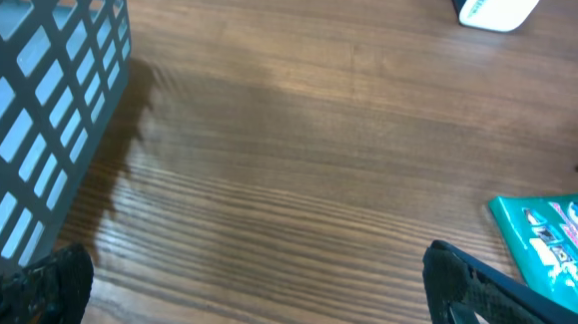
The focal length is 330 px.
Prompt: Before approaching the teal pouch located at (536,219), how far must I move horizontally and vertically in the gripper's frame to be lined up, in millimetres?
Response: right: 243 millimetres, down: 110 millimetres

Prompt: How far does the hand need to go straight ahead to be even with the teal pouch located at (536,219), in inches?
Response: approx. 6.1 inches

